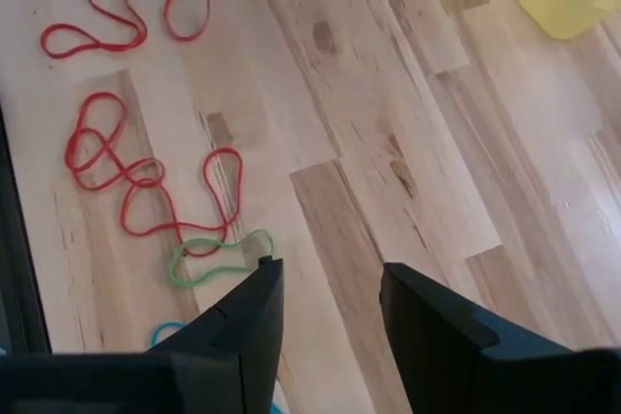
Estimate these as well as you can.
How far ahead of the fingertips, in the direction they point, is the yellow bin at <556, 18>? 0.243 m
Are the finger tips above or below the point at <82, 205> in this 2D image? Below
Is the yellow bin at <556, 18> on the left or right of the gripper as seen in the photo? Right
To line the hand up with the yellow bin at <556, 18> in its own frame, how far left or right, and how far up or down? Right by 0.197 m; up by 0.095 m
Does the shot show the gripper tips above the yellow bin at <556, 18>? No
